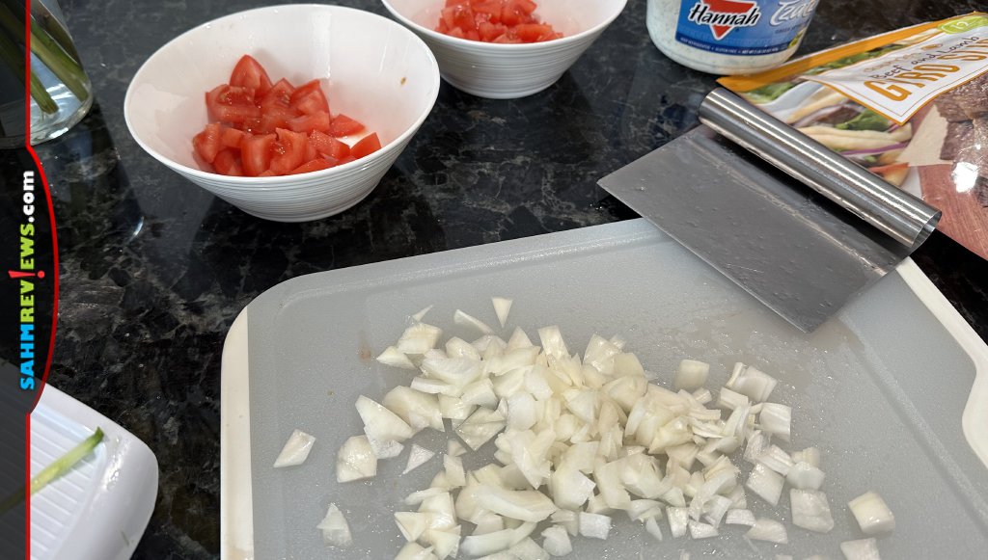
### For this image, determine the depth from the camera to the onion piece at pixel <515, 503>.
Roughly 41.9 cm.

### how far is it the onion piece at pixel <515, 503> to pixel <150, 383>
Roughly 18.8 cm.

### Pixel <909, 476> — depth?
Roughly 44.7 cm.

